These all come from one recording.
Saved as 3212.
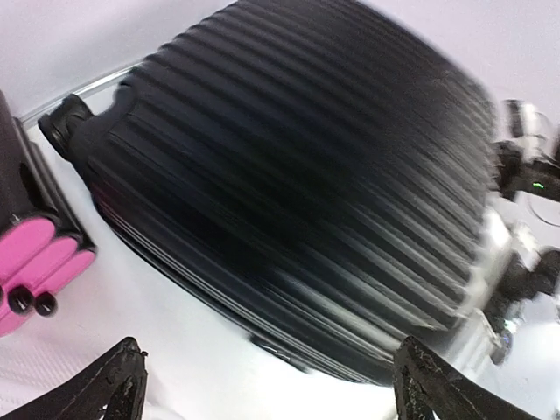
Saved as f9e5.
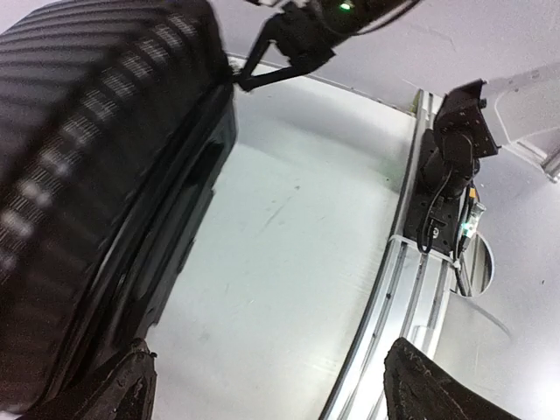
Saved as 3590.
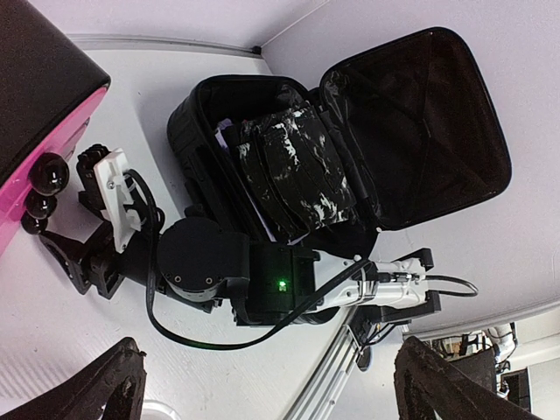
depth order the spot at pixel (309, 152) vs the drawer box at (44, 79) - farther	spot at pixel (309, 152)
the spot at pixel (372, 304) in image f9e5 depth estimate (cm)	30
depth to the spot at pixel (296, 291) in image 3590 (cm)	28
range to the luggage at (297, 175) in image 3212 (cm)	20
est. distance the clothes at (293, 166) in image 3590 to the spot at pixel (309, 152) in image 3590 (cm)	7
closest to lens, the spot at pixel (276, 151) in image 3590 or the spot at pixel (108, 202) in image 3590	spot at pixel (108, 202) in image 3590
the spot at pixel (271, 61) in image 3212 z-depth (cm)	23
